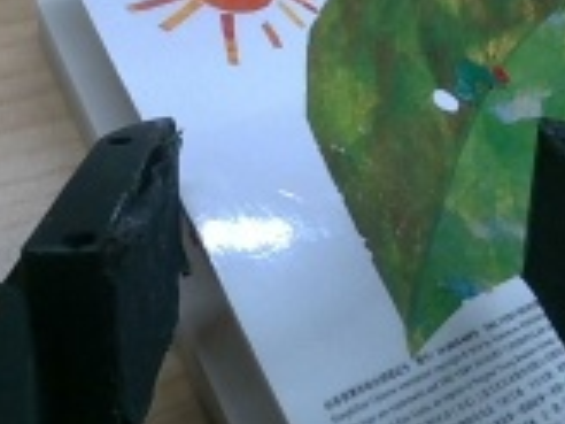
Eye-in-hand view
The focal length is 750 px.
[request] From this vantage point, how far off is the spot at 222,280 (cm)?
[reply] 9.4
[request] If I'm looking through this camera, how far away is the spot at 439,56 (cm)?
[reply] 14.4
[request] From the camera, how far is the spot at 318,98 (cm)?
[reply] 12.5
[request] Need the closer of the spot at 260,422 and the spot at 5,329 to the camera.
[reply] spot at 5,329
